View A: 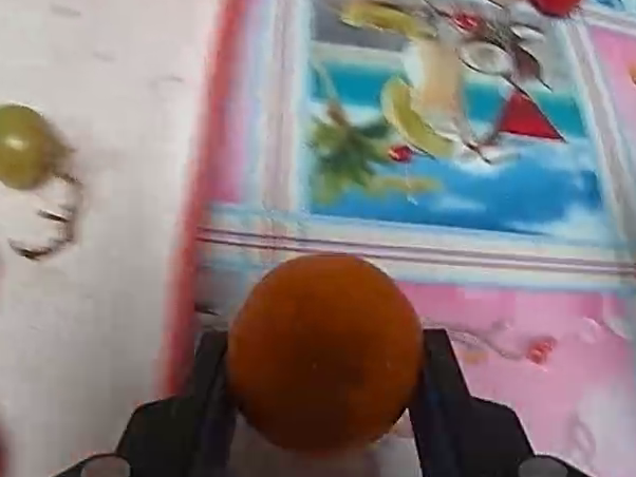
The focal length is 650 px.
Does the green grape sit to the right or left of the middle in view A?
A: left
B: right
A
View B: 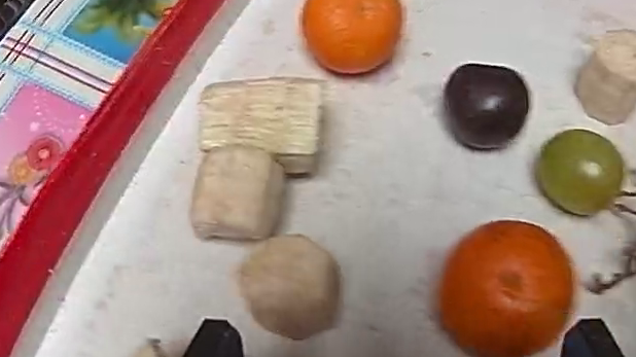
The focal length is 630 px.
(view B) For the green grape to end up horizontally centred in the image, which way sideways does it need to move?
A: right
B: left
B
